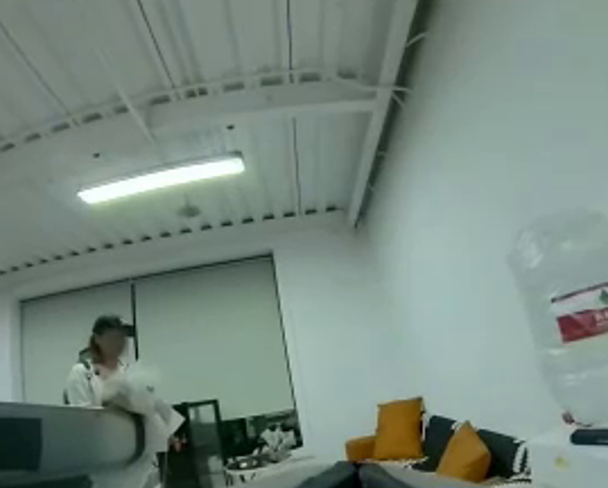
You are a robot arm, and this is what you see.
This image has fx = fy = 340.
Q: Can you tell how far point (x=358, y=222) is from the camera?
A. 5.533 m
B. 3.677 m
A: B
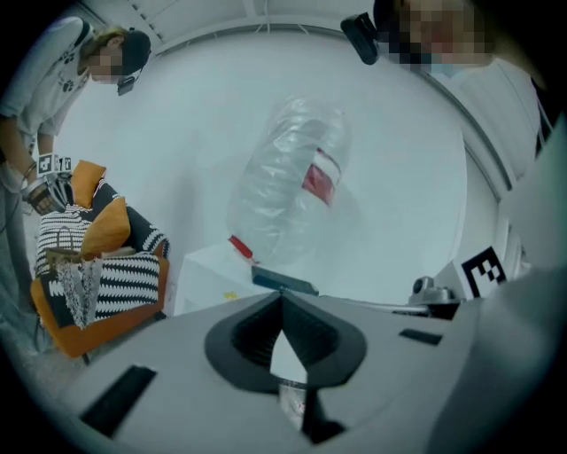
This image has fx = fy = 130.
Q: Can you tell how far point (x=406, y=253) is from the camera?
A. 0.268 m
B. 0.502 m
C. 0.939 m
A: B
